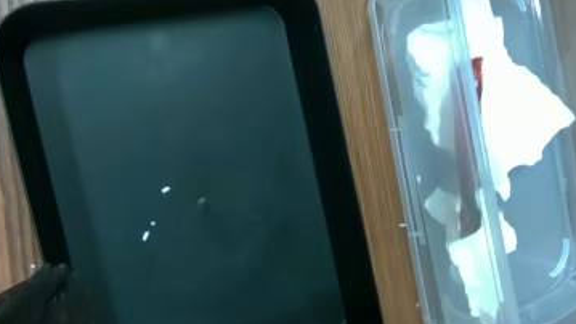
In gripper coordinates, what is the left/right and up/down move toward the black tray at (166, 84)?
left: 113mm, then down: 63mm
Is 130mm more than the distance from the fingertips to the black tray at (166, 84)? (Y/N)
N
